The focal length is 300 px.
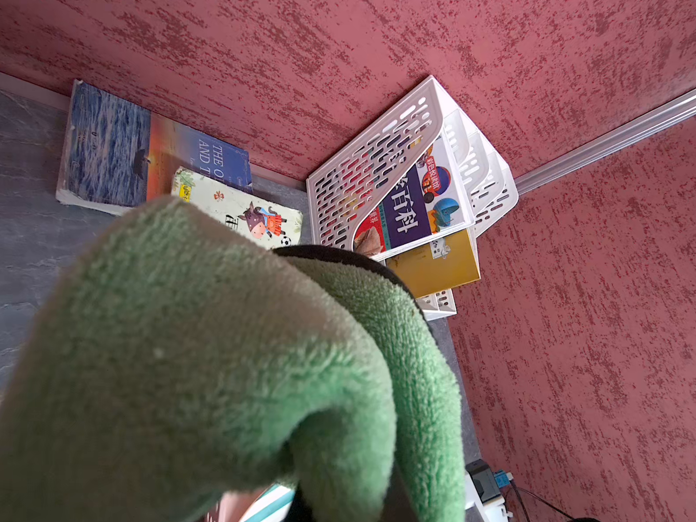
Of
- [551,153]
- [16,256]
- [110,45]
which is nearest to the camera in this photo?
[16,256]

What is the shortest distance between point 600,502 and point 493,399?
10.15 inches

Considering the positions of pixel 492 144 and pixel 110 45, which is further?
pixel 492 144

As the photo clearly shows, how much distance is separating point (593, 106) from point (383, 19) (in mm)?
466

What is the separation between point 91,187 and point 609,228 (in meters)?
0.91

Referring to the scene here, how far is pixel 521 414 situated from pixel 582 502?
0.605 ft

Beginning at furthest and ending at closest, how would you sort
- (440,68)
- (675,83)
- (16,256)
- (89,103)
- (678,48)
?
(675,83)
(678,48)
(440,68)
(89,103)
(16,256)

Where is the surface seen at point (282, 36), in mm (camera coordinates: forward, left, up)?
(330, 73, 233)

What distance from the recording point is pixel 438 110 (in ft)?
1.26

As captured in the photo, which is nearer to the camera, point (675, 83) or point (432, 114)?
point (432, 114)

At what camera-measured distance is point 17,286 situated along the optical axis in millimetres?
262

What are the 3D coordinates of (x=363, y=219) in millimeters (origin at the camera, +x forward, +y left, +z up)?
(462, -25, 60)

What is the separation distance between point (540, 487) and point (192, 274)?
37.24 inches

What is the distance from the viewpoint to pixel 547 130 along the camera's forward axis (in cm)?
59.4

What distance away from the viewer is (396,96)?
438mm

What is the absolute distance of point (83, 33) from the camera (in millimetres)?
298

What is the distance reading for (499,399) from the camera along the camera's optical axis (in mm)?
778

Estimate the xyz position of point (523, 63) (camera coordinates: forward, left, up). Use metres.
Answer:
(0.423, -0.251, 0.264)

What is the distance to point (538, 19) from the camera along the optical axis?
36.3 cm

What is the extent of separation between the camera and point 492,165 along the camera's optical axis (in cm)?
56.1

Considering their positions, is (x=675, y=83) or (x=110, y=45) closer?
(x=110, y=45)

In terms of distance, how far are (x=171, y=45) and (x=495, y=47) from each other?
0.39 meters

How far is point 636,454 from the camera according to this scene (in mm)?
596
